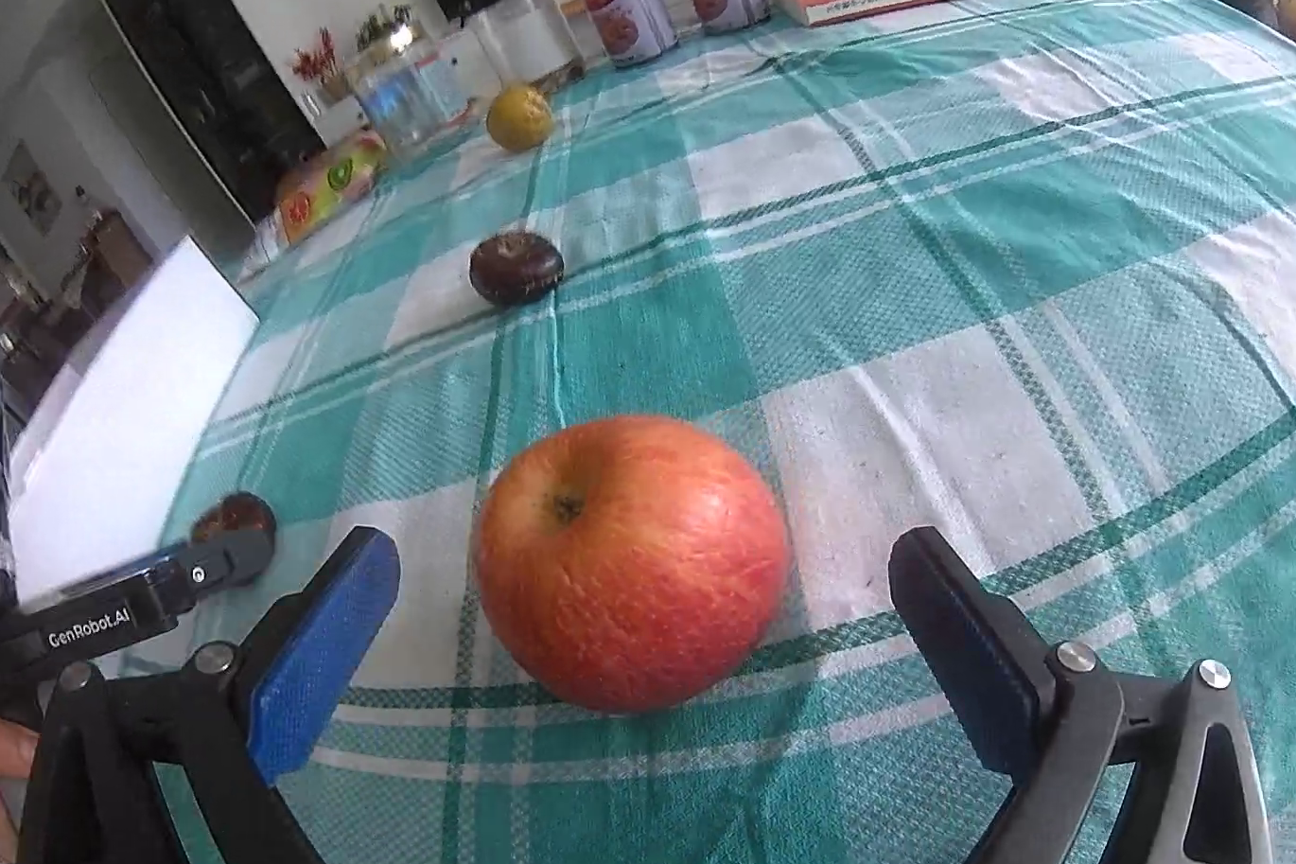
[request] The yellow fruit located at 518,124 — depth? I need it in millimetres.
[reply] 380 millimetres from the camera.
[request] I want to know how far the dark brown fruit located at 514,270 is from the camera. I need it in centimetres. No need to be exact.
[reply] Roughly 24 centimetres from the viewpoint.
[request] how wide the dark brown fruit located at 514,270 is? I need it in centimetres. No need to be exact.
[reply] Best guess: 4 centimetres.
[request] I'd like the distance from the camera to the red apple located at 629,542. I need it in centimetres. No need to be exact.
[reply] About 10 centimetres.
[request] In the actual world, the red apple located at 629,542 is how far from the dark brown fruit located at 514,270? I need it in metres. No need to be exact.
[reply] That's roughly 0.17 metres.
